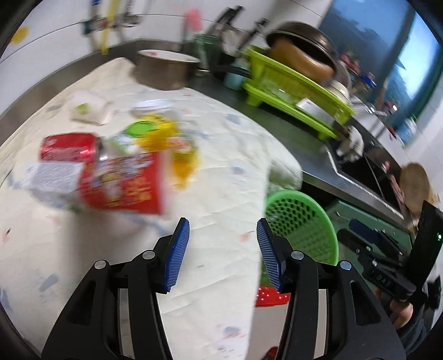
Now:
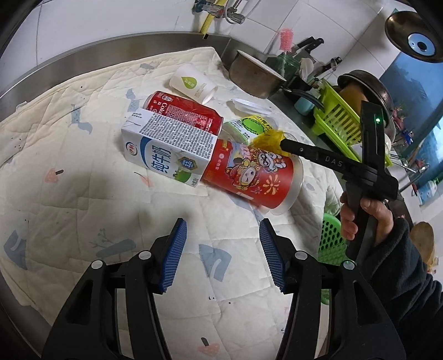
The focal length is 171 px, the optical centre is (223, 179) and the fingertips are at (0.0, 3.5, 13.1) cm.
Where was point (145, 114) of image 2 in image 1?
[35, 165]
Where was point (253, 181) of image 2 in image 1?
[123, 193]
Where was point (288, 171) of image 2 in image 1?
[156, 168]
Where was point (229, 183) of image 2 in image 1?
[101, 204]
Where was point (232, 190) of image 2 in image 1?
[111, 209]
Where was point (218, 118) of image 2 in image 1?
[91, 141]
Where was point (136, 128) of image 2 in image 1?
[28, 183]
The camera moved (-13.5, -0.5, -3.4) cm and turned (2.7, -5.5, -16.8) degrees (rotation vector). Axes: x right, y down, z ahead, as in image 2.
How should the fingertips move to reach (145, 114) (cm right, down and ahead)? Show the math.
In image 1: (35, 165)
Lens distortion: too large to triangulate
Depth by eye ≈ 17.8 cm
Right of the camera ≈ -9.2 cm
Down from the camera ≈ -7.7 cm
Offset = (right, down, depth) − fingertips = (-9.2, -7.7, 17.8) − (0.0, 3.5, 13.1) = (-9.2, -11.2, 4.7) cm
Would the fingertips close on that exact spot? no
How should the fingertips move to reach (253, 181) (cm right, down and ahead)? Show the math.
In image 1: (123, 193)
Lens distortion: too large to triangulate
Depth by eye ≈ 20.2 cm
Right of the camera = (x − centre x) × depth ÷ focal length = (253 − 223) × 20.2 ÷ 171 = 3.5 cm
Down from the camera = (y − centre y) × depth ÷ focal length = (181 − 179) × 20.2 ÷ 171 = 0.2 cm
Offset = (right, down, depth) − fingertips = (3.5, 0.2, 20.2) − (0.0, 3.5, 13.1) = (3.5, -3.3, 7.1) cm
Would the fingertips close on that exact spot? no
